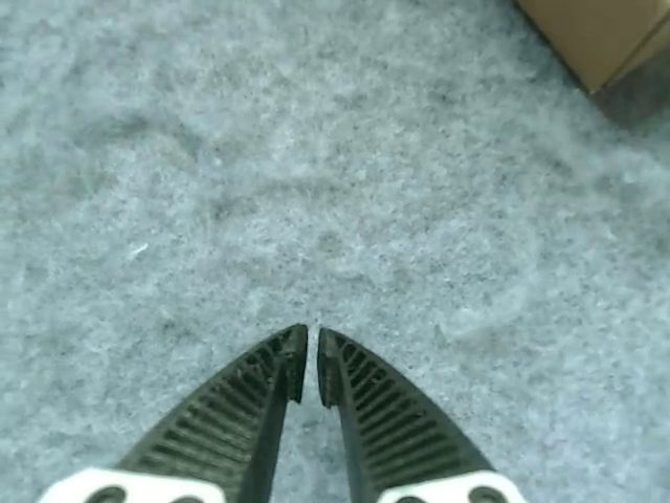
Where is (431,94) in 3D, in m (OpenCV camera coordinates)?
(0.026, -0.049, 0.147)

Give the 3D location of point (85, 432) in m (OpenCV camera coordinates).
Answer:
(-0.076, 0.053, 0.138)

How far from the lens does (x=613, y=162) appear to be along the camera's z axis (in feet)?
0.46

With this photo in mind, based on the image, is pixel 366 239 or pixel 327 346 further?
pixel 366 239

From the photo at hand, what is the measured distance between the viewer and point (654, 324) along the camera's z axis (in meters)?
0.13

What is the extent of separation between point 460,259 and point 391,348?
3.3 centimetres

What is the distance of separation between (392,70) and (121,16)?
9.2 cm

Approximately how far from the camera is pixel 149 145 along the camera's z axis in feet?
0.49

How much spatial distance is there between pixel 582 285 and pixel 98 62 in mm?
167

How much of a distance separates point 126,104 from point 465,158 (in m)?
0.11

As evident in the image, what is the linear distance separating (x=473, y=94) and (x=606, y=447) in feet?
0.35

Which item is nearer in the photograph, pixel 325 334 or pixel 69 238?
pixel 325 334

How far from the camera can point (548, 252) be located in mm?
137

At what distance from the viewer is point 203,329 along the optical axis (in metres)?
0.14

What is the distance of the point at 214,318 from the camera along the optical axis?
141mm

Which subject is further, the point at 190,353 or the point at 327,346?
the point at 190,353

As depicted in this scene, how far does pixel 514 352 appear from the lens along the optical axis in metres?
0.13

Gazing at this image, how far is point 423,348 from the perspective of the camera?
13.5 centimetres

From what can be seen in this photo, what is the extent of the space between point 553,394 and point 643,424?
2.5cm

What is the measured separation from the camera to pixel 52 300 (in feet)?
0.48

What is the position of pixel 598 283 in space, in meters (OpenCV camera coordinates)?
(0.071, 0.009, 0.135)
